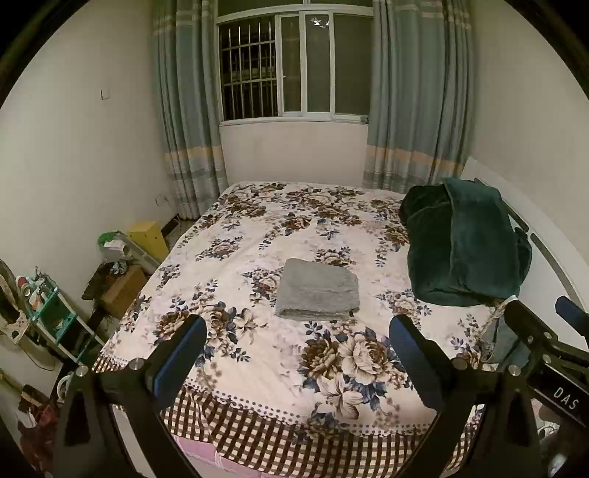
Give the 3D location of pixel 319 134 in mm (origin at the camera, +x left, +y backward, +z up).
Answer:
(-183, -1665, 905)

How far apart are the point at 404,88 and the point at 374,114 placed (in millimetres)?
338

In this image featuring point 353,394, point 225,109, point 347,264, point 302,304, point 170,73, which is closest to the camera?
point 353,394

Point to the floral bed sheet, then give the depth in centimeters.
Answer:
(257, 228), 125.1 centimeters

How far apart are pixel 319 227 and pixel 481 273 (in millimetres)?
859

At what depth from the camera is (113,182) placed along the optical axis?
4.496 ft

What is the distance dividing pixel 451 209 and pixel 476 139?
3.301 ft

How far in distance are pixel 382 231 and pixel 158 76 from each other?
2.229 metres

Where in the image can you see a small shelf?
(48, 305)

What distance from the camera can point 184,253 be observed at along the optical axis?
1.118 metres

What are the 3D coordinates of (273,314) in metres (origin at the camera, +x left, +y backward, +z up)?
(0.086, -0.796, -0.250)

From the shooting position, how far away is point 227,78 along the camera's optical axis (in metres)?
1.616

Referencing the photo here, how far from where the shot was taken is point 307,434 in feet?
1.486

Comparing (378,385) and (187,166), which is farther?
(187,166)

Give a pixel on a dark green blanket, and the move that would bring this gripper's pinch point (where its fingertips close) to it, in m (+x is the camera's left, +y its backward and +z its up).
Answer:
(464, 242), offset (-0.697, -0.624, 0.051)

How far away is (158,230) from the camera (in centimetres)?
164.9

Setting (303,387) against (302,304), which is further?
(302,304)

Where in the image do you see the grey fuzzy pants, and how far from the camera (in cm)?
[317, 289], 81.3 cm

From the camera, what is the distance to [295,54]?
137.3cm

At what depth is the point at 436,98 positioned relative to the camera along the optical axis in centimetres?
117.3

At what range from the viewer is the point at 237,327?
2.436 ft
